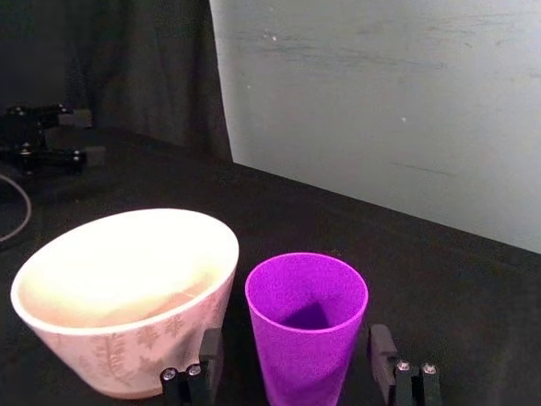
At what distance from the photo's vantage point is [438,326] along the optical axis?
285mm

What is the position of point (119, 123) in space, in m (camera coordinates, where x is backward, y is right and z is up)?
(-0.886, -0.370, 0.195)

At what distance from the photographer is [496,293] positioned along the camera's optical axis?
1.018 ft

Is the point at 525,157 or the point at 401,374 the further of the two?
the point at 525,157

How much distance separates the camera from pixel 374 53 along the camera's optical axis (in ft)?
2.243

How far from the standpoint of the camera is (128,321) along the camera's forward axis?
0.865ft

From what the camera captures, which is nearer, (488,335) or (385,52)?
(488,335)

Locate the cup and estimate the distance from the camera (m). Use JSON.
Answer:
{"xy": [307, 337], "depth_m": 0.157}

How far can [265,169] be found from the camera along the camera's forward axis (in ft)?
3.227

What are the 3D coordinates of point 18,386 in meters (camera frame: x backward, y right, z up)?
(-0.231, -0.162, -0.118)

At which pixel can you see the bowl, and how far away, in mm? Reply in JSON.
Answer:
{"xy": [124, 292], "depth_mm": 281}

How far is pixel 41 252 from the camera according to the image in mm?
234

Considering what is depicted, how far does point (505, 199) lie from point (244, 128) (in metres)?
0.624

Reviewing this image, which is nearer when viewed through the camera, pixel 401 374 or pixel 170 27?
pixel 401 374

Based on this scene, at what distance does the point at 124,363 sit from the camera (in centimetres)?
18.6

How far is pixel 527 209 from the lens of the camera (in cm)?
61.2

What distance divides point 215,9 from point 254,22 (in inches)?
5.22

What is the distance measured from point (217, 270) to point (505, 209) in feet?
1.920

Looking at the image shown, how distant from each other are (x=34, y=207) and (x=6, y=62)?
0.405 meters
